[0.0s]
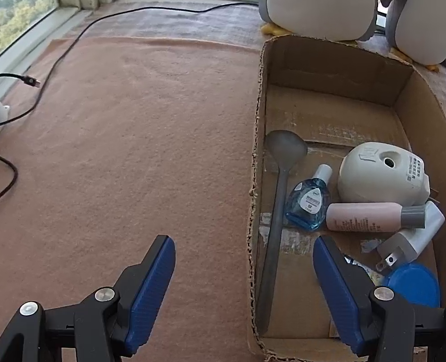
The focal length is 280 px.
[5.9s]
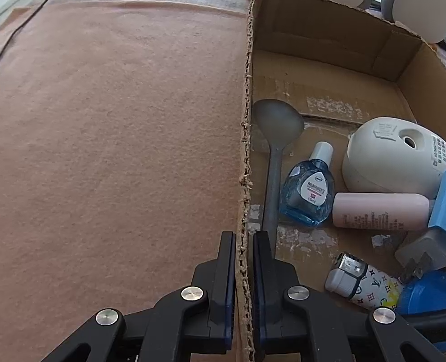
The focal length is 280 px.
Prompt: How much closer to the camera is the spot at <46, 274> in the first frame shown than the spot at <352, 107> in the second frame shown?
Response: 0.028 m.

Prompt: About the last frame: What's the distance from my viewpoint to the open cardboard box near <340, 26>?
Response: 0.198 m.

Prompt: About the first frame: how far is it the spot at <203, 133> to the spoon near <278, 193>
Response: 0.092 m.

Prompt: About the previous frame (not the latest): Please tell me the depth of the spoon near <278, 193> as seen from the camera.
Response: 0.201 m.

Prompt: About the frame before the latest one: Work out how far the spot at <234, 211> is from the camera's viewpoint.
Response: 0.206 m.

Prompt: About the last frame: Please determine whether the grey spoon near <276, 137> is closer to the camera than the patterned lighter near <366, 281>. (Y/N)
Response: N.

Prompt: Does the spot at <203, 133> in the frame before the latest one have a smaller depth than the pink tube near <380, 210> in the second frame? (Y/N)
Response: N.

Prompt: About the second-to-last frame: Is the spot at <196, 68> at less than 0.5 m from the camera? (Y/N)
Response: Y.

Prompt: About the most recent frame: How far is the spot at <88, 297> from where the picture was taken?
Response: 0.126 m.

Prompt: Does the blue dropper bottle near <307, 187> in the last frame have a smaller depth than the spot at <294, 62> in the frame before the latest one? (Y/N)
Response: Y.

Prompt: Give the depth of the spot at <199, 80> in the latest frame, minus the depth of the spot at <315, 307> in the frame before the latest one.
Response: 0.045 m.

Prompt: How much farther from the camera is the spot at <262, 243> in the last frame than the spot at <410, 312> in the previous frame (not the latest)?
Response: 0.043 m.

